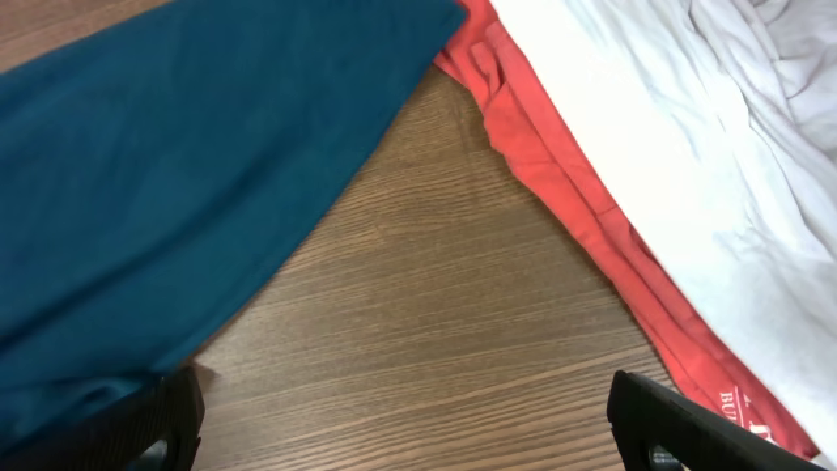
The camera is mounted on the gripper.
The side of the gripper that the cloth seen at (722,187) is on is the right.
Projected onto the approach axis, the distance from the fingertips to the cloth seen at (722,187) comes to 19cm.
